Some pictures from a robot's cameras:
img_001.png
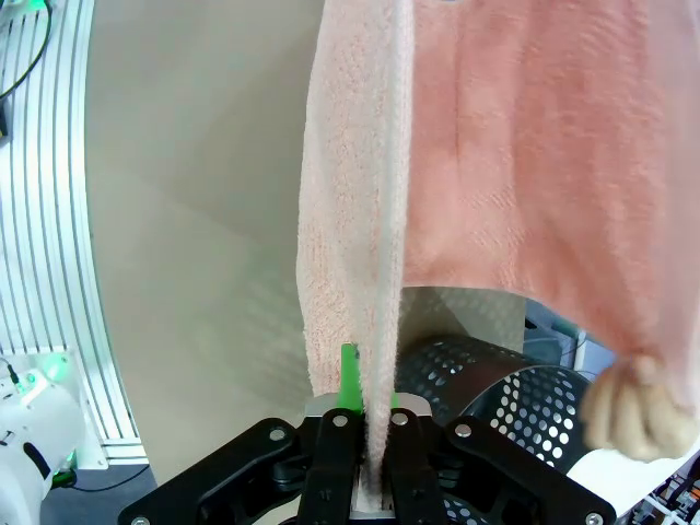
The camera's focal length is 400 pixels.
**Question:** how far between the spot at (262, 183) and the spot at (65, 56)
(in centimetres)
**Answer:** ~43.5 cm.

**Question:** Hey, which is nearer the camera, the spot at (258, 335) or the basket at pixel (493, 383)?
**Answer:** The basket at pixel (493, 383).

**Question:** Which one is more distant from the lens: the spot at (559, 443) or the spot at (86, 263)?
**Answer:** The spot at (86, 263).

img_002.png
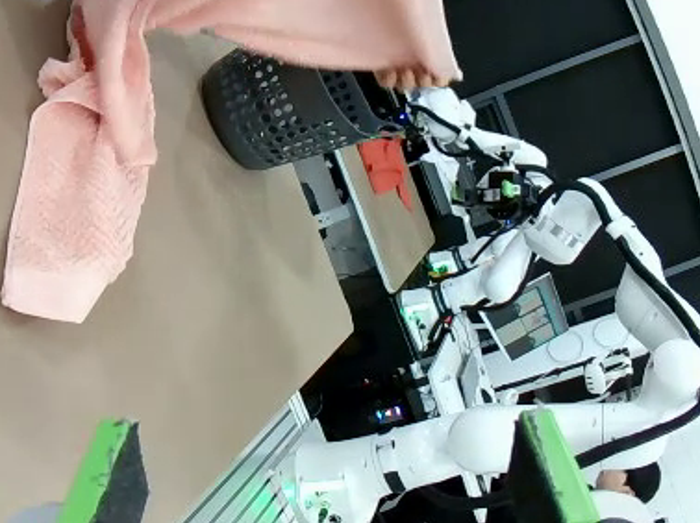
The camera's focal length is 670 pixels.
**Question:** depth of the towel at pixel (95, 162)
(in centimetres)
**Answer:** ~64.7 cm.

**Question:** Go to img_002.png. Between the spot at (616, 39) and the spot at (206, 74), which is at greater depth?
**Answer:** The spot at (616, 39).

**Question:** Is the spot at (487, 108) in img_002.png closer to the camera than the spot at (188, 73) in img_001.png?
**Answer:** Nope.

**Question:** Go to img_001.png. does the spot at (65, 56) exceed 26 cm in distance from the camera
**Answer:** Yep.

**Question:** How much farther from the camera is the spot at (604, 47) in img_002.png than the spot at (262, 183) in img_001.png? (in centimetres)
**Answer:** 402.7 cm.

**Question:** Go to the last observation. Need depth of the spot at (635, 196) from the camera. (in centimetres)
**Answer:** ~470.0 cm.

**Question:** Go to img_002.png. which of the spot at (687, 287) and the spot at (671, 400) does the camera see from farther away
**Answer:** The spot at (687, 287).

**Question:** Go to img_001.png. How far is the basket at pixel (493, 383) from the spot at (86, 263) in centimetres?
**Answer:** ~59.7 cm.

